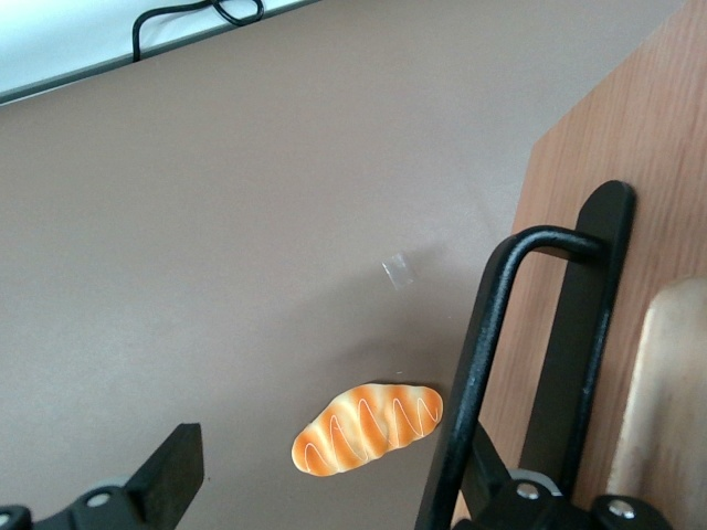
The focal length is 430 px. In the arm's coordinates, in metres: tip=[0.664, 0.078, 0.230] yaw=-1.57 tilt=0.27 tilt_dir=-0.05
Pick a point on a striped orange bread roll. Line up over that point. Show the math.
Striped orange bread roll: pixel (366, 428)
Going straight down, the gripper lands at: (338, 353)
Gap right in the picture ~ 0.024 m
Gap up in the picture ~ -0.061 m
Picture right, in the arm's axes = (cos(yaw), sin(yaw)) = (cos(-1.57), sin(-1.57)) = (0.001, -1.000)
Picture up, in the arm's axes = (-sin(yaw), cos(yaw)) = (1.000, 0.001)
Move = gap right * picture right + gap up * picture up = 0.024 * (0.001, -1.000) + (-0.061) * (1.000, 0.001) = (-0.061, -0.024) m
Goal = tip + move = (0.664, 0.078) + (-0.061, -0.024) = (0.603, 0.054) m
Length of the move = sqrt((-0.061)**2 + (-0.024)**2) = 0.066 m
Already lined up (within 0.02 m)? 0.066 >= 0.02, so no
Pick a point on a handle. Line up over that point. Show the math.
Handle: pixel (492, 353)
Going straight down, the gripper lands at: (338, 353)
Gap right in the picture ~ 0.053 m
Gap up in the picture ~ 0.024 m
Picture right, in the arm's axes = (cos(yaw), sin(yaw)) = (cos(-1.57), sin(-1.57)) = (0.001, -1.000)
Picture up, in the arm's axes = (-sin(yaw), cos(yaw)) = (1.000, 0.001)
Move = gap right * picture right + gap up * picture up = 0.053 * (0.001, -1.000) + 0.024 * (1.000, 0.001) = (0.024, -0.053) m
Goal = tip + move = (0.664, 0.078) + (0.024, -0.053) = (0.688, 0.025) m
Length of the move = sqrt(0.024**2 + (-0.053)**2) = 0.058 m
Already lined up (within 0.02 m)? 0.058 >= 0.02, so no
